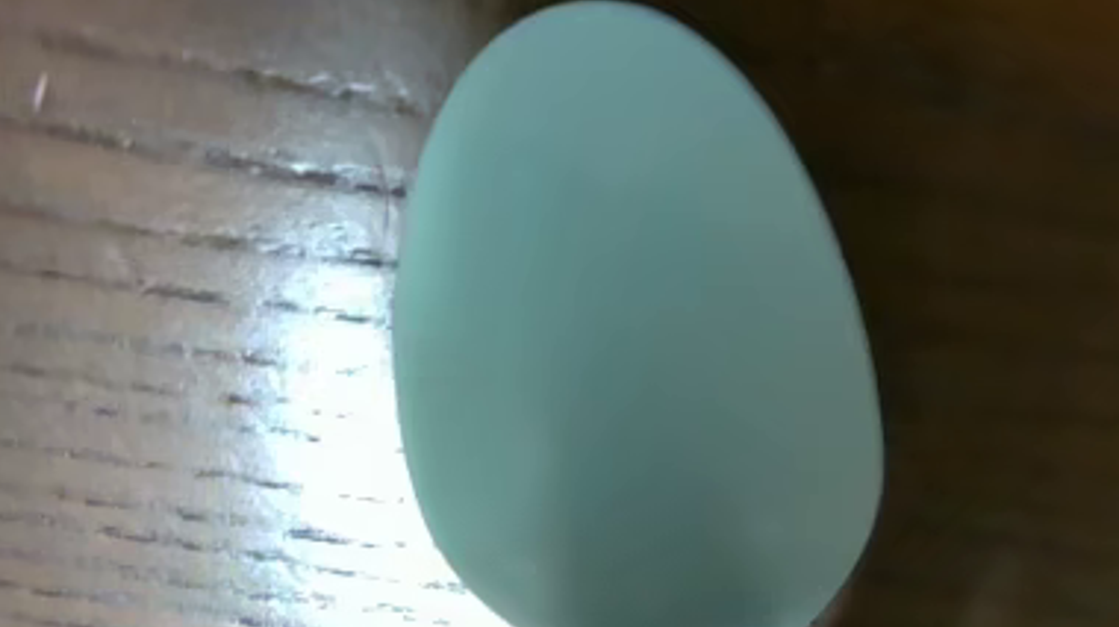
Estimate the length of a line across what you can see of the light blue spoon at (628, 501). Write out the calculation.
Real size ≈ 3.7 cm
Endpoints: (435, 534), (879, 460)
Apparent size = √((879 - 435)² + (534 - 460)²) = 450 px
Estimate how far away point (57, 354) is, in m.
0.073
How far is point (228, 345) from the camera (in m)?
0.072
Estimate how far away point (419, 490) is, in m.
0.078
